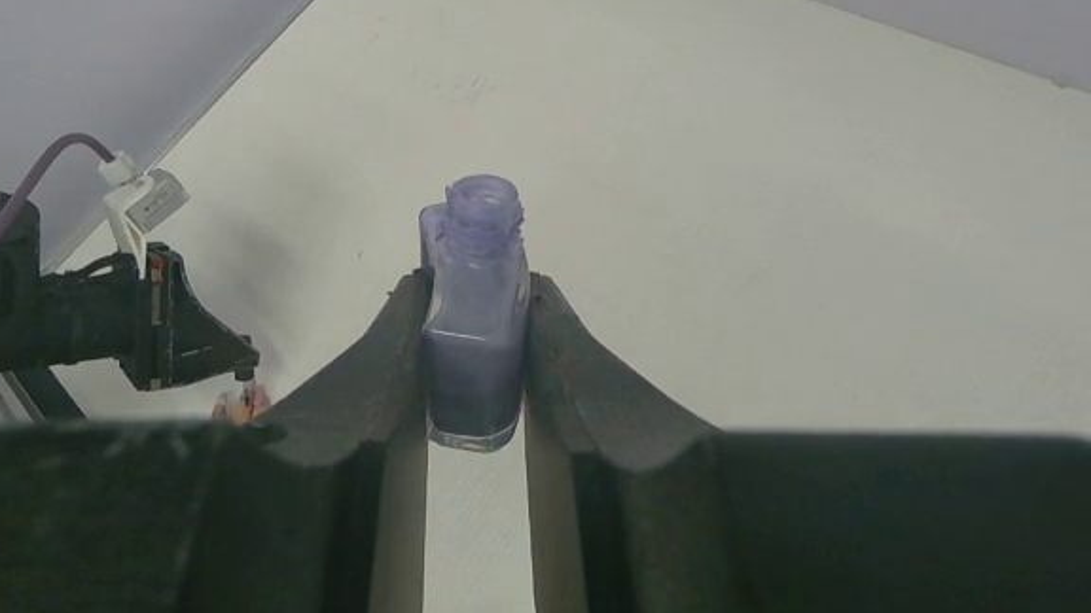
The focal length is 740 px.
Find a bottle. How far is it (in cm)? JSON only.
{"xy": [474, 333], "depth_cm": 11.8}
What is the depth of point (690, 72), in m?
0.670
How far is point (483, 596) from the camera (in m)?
0.508
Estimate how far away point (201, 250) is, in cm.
73.5
